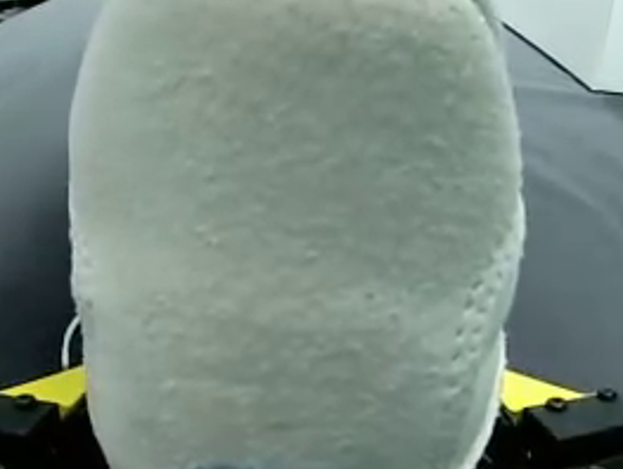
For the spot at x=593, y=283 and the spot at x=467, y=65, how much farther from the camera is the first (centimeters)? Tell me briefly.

About 12 cm further away.

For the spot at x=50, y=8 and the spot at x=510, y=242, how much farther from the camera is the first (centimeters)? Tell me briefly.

About 54 cm further away.

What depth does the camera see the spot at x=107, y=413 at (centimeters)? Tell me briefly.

It's roughly 7 cm from the lens.

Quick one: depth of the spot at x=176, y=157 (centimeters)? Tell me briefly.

Somewhere near 6 cm.

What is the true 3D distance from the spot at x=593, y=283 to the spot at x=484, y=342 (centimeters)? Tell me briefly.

They're about 15 cm apart.

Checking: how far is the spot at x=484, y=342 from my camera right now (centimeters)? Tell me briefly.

Its depth is about 7 cm.

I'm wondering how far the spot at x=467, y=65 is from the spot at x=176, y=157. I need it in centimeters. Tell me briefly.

approx 4 cm

